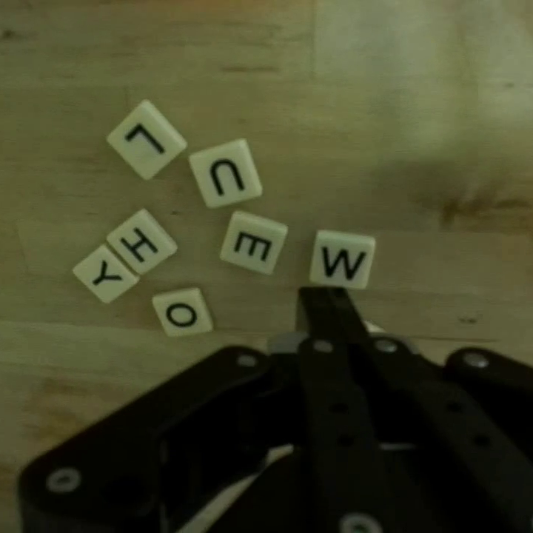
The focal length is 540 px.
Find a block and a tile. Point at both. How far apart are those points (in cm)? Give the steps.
Block: at (146, 139), depth ≈ 16.9 cm
Tile: at (255, 237), depth ≈ 17.9 cm
Difference across the image ≈ 4.6 cm
Depth difference = 17.9 − 16.9 = 1.0 cm
Distance = √(difference across the image² + depth difference²) = √(4.6² + 1.0²) = 4.7 cm
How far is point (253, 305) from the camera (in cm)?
19.9
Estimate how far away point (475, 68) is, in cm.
14.4
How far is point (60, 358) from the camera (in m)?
0.23
